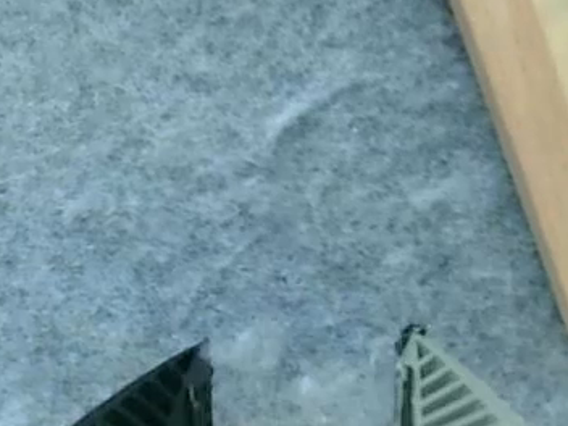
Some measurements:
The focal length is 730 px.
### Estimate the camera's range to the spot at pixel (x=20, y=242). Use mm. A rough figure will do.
Approximately 134 millimeters.

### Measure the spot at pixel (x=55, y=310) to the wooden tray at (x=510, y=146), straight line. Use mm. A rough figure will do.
Approximately 86 millimeters.

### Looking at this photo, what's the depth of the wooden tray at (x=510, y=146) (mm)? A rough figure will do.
Approximately 121 millimeters.

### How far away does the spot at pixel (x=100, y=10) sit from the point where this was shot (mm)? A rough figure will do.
Approximately 128 millimeters.

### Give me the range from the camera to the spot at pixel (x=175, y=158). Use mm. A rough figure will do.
Approximately 130 millimeters.

